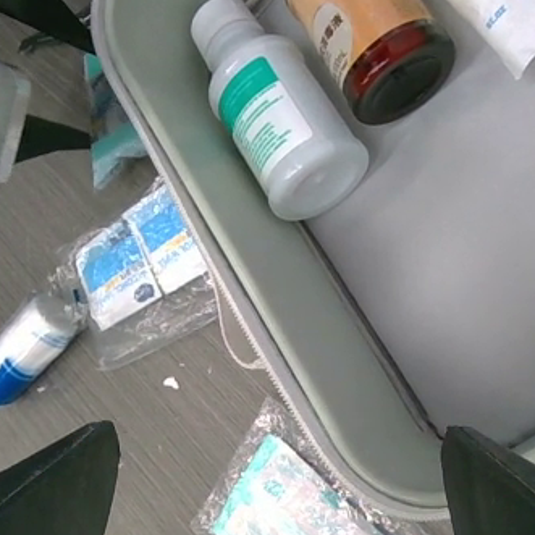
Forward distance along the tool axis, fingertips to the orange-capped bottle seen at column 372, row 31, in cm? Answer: I'd say 15.8 cm.
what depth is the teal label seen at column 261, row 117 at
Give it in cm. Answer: Depth: 25.4 cm.
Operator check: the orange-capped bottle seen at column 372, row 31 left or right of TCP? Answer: Looks like right.
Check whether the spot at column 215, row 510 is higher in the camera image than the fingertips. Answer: No.
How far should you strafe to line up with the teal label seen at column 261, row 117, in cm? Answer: Looks like 0.8 cm left.
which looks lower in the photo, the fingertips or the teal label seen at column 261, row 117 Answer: In the photo, the fingertips appear lower than the teal label seen at column 261, row 117.
